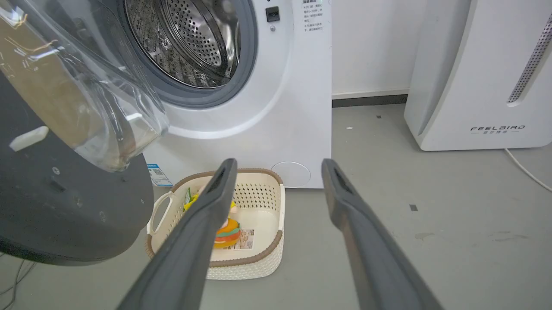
The z-distance from the camera to the spot at (x=467, y=171) is 60.8 cm.
The spot at (x=307, y=29) lies at a distance from the spot at (x=126, y=29) of about 41.3 cm.
The spot at (x=281, y=291) sits 46.2 cm from the camera.
Weighing the spot at (x=370, y=61) against the spot at (x=456, y=40) for camera distance, the nearer is the spot at (x=456, y=40).
The segment joining the spot at (x=229, y=297) and the spot at (x=370, y=61) has a length of 91.6 cm.
The spot at (x=456, y=40) and the spot at (x=467, y=171) are 37.3 cm apart.
Between the spot at (x=307, y=29) and the spot at (x=229, y=297), the one closer to the camera is the spot at (x=307, y=29).
